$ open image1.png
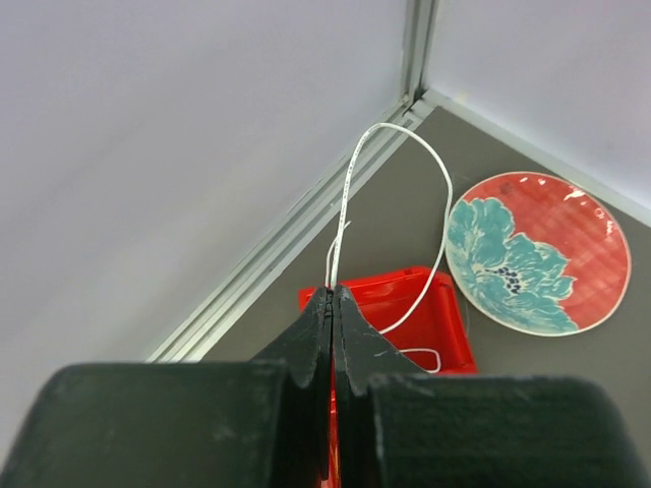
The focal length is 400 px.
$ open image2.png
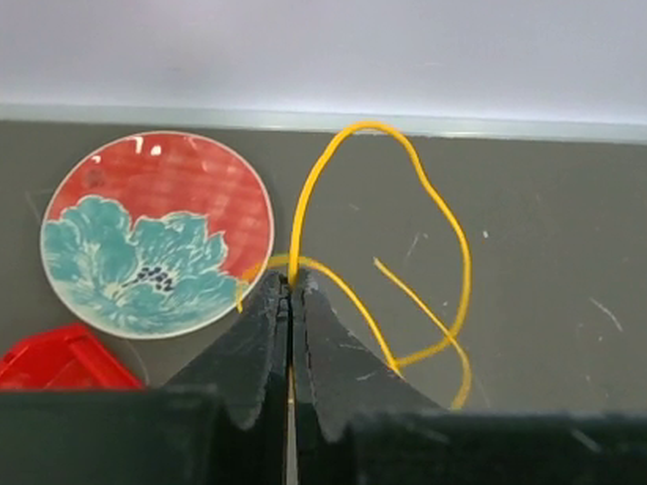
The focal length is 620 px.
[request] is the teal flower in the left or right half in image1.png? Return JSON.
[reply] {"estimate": "right"}
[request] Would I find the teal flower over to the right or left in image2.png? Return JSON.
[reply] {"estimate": "left"}
